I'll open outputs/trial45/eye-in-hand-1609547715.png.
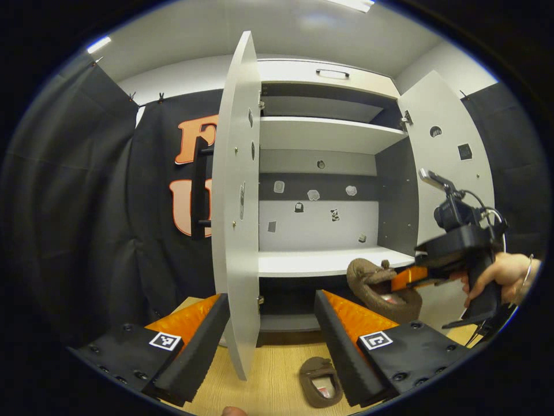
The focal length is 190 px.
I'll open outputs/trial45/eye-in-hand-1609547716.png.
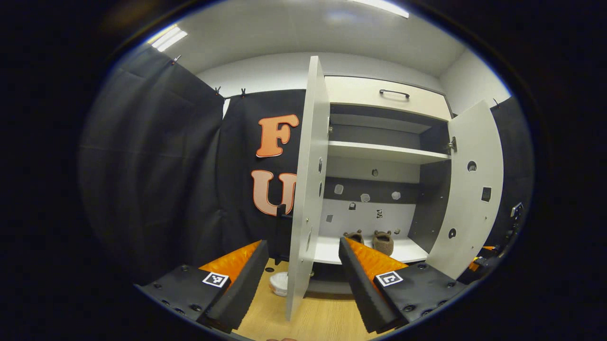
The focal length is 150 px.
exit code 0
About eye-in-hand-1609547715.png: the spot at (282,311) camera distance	0.494 m
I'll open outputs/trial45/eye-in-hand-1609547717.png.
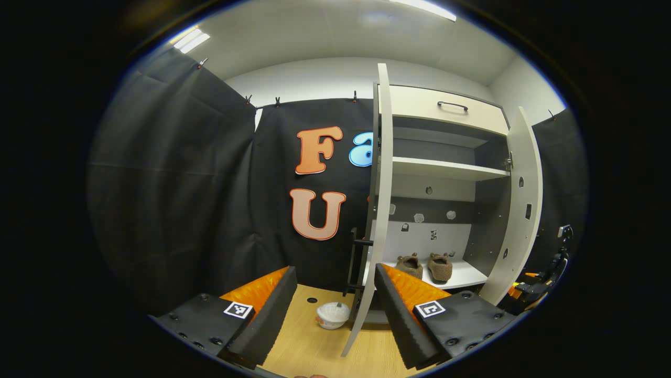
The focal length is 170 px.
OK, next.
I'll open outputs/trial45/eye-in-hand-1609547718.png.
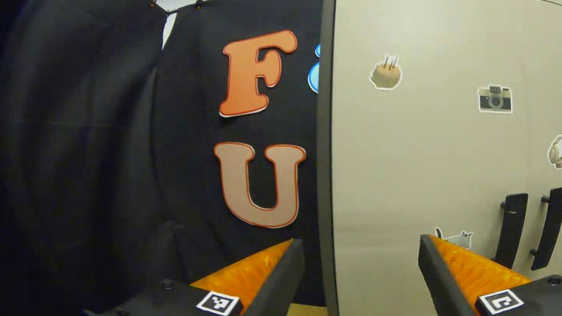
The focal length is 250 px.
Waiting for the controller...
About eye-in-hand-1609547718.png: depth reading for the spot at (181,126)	0.855 m
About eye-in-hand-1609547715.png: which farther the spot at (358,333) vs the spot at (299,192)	the spot at (299,192)
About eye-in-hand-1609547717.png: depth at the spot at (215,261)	0.603 m
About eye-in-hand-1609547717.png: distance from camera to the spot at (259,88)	1.117 m
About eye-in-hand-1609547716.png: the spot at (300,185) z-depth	0.215 m
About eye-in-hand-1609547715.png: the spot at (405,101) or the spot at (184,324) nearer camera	the spot at (184,324)
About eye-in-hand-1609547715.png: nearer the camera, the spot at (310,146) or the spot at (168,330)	the spot at (168,330)
